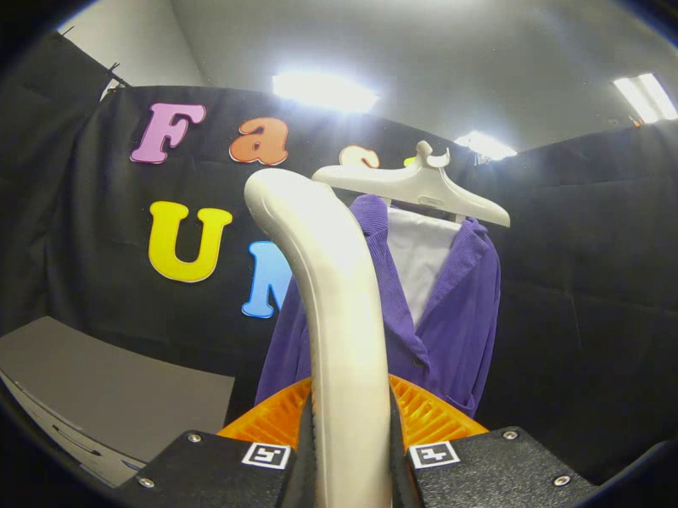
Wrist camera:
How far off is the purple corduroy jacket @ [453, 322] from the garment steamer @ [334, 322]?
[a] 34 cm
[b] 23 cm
[a]
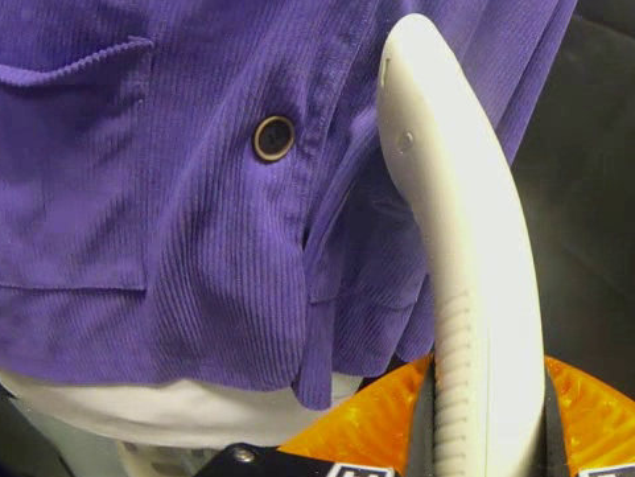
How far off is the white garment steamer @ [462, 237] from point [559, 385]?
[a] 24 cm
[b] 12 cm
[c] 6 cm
[c]
